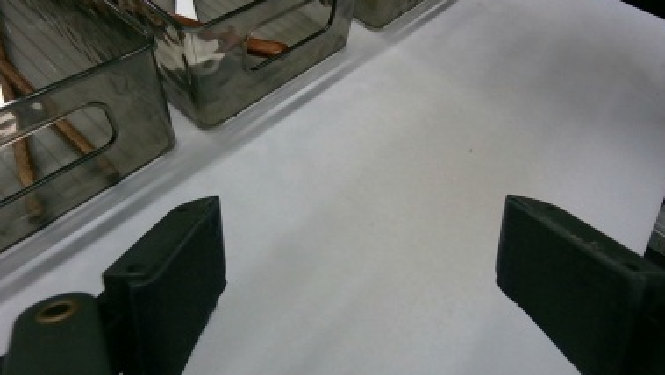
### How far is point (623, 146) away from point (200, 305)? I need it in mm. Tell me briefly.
The distance separating point (623, 146) and point (200, 305) is roughly 352 millimeters.

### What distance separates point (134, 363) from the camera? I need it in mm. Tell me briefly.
In camera coordinates, point (134, 363) has a depth of 66 millimeters.

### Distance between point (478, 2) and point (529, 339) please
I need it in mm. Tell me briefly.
The estimated distance from point (529, 339) to point (478, 2) is 340 millimeters.

